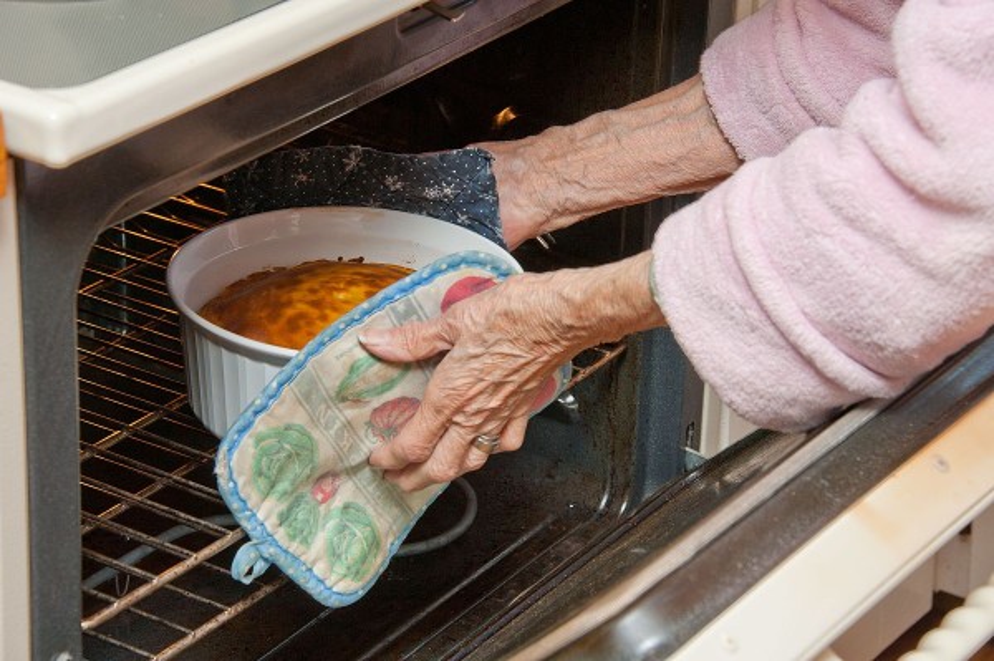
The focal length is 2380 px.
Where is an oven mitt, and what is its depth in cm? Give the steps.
Position in the image: (335, 444)
Edges: (249, 580), (461, 252)
Apparent size = √((461 − 249)² + (580 − 252)²) = 391 px
True size ≈ 23.0 cm
Depth = focal length × true size / apparent size = 2380 × 23.0 / 391 = 140.0 cm
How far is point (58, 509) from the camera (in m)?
1.243
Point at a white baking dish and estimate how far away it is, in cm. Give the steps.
Position in the image: (282, 247)
Edges: (186, 343), (441, 221)
Apparent size = √((441 − 186)² + (343 − 221)²) = 283 px
True size ≈ 17.8 cm
Depth = focal length × true size / apparent size = 2380 × 17.8 / 283 = 149.7 cm
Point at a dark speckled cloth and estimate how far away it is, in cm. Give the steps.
Position in the image: (373, 184)
Edges: (227, 178), (496, 191)
Apparent size = √((496 − 227)² + (191 − 178)²) = 269 px
True size ≈ 17.7 cm
Depth = focal length × true size / apparent size = 2380 × 17.7 / 269 = 156.6 cm
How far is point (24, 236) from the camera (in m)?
1.162
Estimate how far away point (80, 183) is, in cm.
117.2
